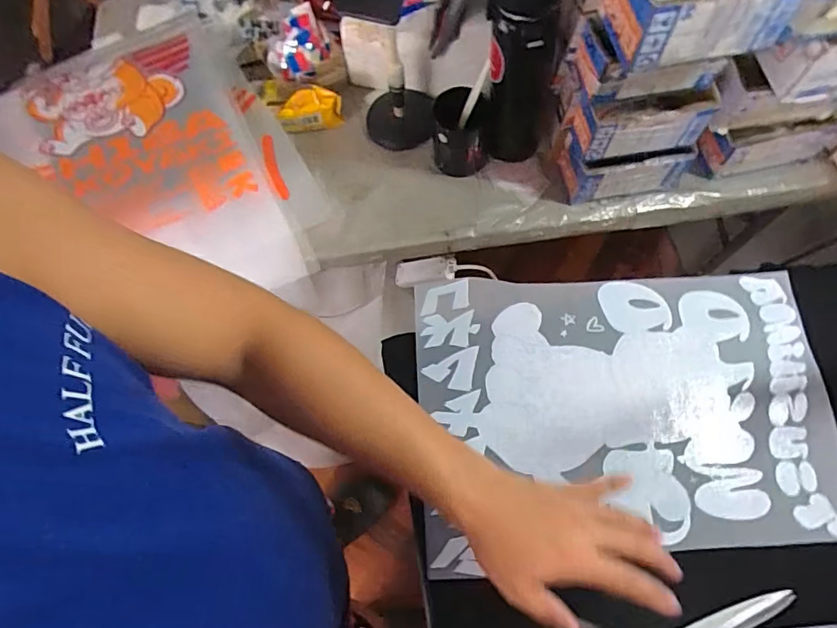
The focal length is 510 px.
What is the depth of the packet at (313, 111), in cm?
77.0
